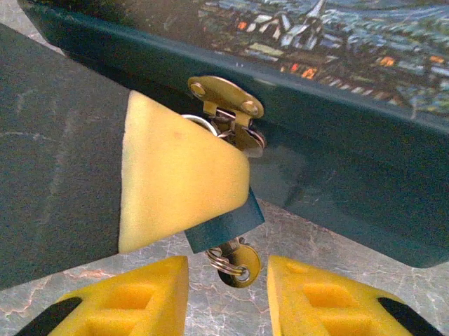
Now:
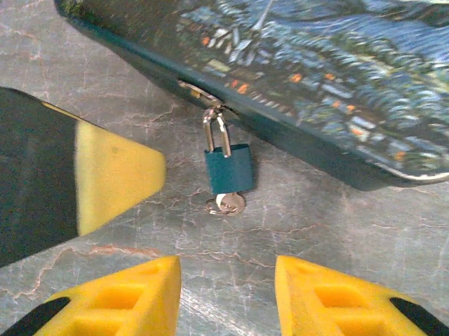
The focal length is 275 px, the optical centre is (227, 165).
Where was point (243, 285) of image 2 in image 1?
[217, 316]
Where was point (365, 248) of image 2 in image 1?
hidden
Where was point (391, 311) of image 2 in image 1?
on the gripper
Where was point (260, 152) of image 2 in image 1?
hidden
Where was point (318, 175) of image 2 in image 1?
[289, 218]
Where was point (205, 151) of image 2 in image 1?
hidden
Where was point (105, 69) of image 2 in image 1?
hidden
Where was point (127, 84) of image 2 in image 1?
hidden
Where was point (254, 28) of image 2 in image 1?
moved
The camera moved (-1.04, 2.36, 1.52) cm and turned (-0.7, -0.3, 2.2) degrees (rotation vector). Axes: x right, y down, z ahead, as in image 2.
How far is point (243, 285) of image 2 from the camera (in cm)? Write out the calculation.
Match in image 1: (217, 316)
Lens distortion: small
Without the rotation = (217, 316) rotated by (0.7, 0.3, -2.2) degrees = (224, 312)
Disparity in y = 312 − 285 = 27 px
Pixels from centre = 312 − 165 = 147 px
Depth = (focal length × move down − pixels from centre × move ahead) ÷ disparity = (275 × 2.36 − 147 × 1.52) ÷ 27 = (649 − 223.44) ÷ 27 = 425.56 ÷ 27 = 15.8 cm
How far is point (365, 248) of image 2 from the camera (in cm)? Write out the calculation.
Match in image 1: hidden, so can't triangulate
Estimated depth ≈ 14.2 cm
